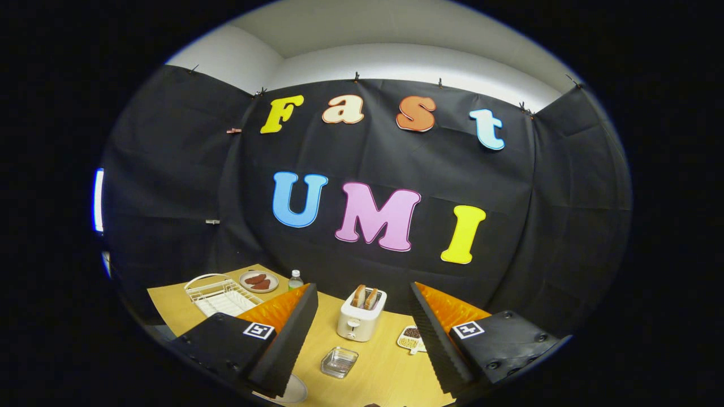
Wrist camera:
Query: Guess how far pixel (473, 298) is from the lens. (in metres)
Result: 0.756
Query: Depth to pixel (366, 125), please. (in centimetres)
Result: 81.9
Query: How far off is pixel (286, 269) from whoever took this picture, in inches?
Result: 35.9
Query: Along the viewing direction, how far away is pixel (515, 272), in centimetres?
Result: 65.6
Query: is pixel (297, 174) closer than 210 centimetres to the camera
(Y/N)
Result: Y
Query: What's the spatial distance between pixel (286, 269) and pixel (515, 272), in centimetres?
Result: 122.4
